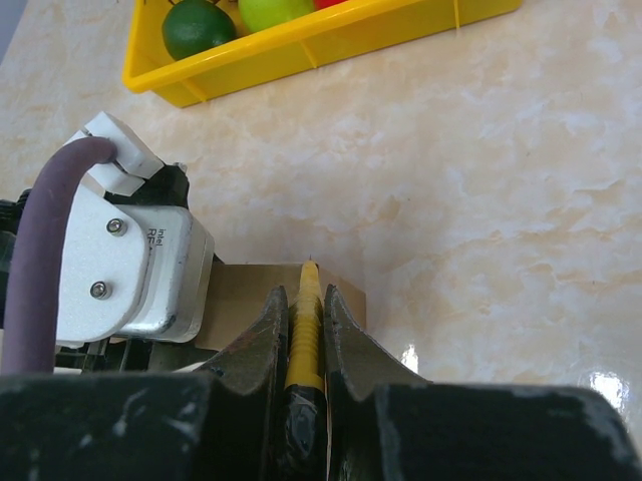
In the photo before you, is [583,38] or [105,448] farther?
[583,38]

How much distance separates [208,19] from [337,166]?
0.190 meters

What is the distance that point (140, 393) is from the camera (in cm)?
3.8

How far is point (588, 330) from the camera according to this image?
0.236 m

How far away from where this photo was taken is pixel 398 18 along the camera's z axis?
30.6cm

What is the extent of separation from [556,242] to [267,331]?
0.229 meters

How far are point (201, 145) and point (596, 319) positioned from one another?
1.198 ft

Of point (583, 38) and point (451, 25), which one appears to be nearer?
point (583, 38)

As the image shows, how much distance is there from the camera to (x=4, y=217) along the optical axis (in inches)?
6.56

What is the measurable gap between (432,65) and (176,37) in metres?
0.241

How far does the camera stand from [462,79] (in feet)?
1.019

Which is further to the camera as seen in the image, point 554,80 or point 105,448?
point 554,80

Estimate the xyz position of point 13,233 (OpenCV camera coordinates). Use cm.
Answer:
(-13.1, -0.4, 16.6)

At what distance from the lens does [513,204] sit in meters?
0.272

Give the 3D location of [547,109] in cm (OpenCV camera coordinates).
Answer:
(16.3, -9.6, 28.0)

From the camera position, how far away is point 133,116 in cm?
45.8

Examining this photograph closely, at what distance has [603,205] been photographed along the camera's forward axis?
251mm

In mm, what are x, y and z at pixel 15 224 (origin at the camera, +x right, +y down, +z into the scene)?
(-132, -8, 168)

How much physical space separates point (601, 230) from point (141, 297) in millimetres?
267

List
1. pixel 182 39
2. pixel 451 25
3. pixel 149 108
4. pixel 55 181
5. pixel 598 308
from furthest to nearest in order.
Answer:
1. pixel 149 108
2. pixel 182 39
3. pixel 451 25
4. pixel 598 308
5. pixel 55 181

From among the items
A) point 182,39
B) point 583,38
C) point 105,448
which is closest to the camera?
point 105,448

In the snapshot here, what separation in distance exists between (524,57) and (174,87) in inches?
12.32

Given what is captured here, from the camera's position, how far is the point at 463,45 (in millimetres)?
318
